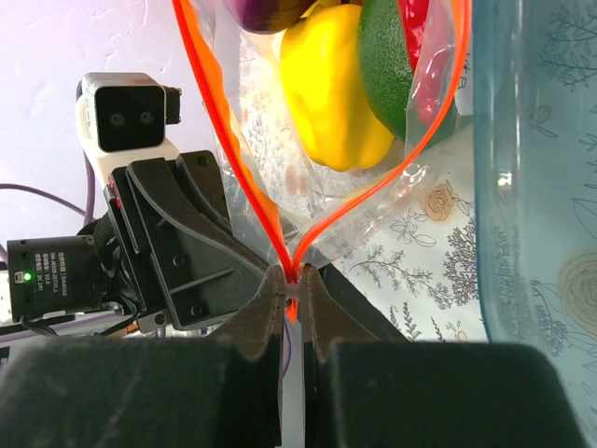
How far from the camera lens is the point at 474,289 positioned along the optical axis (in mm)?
223

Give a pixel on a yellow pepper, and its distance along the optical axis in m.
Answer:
(331, 84), 0.211 m

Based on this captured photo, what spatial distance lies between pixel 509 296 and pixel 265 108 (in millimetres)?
427

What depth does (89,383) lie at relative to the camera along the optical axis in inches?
1.24

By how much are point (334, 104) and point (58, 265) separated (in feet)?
0.68

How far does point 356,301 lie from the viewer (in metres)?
0.35

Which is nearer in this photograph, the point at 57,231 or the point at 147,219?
the point at 147,219

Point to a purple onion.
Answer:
(266,11)

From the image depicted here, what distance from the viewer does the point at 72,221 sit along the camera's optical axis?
0.67m

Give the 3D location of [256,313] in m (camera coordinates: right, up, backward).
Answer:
(-0.011, -0.022, -0.095)

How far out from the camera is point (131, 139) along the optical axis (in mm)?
225

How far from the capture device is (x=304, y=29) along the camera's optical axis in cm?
20.8

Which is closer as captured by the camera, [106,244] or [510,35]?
[510,35]

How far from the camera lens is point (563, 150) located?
0.551ft

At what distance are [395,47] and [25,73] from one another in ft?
2.05

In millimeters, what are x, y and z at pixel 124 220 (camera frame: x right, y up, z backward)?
(-97, 4, -203)

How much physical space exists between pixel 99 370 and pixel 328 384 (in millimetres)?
23

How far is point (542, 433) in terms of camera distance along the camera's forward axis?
29mm

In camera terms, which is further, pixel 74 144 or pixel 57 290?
pixel 74 144

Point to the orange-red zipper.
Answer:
(219,121)
